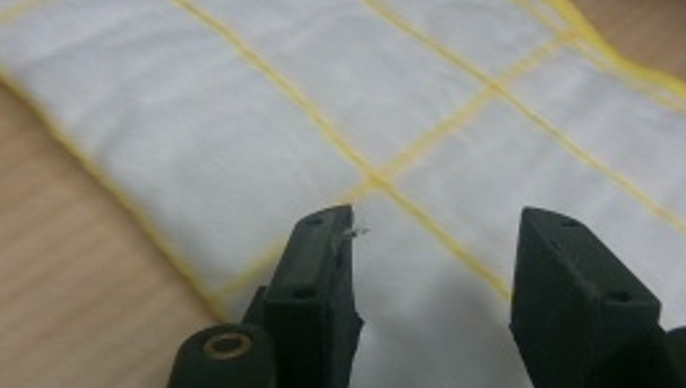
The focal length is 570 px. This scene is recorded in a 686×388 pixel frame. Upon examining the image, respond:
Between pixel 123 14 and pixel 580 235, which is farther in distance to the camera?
pixel 123 14

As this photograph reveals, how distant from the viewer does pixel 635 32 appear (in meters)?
0.19

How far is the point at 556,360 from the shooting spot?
0.254ft

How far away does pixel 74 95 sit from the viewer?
0.479ft

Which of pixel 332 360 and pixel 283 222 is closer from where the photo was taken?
pixel 332 360

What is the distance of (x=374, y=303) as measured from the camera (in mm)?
119

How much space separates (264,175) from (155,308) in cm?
4.0

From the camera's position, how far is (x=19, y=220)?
125 mm

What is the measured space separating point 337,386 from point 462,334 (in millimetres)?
48

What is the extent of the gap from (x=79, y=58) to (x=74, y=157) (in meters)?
0.03

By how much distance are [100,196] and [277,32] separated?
0.07 meters

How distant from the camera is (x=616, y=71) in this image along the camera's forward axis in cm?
17.2

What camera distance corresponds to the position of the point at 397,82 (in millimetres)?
160

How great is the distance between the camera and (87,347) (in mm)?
110

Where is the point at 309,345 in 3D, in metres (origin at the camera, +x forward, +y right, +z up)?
(0.072, -0.004, -0.019)

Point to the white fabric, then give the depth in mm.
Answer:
[223, 121], 146 mm

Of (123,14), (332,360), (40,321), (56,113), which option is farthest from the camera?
(123,14)

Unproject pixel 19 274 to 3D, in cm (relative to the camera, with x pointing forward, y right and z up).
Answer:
(11.8, -6.5, -1.7)
